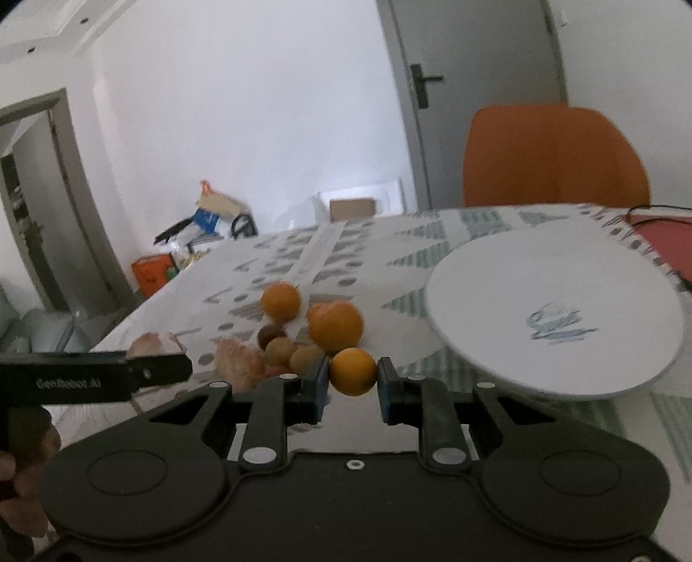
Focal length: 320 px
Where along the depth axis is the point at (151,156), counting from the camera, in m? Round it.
1.78 meters.
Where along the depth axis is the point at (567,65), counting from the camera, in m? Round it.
1.01 meters.
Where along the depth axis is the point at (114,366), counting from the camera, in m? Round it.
0.12 meters.
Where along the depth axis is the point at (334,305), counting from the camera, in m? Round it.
0.24 meters.
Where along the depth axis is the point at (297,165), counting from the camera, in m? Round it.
1.66 meters.
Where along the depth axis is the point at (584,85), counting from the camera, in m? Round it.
0.93 meters.
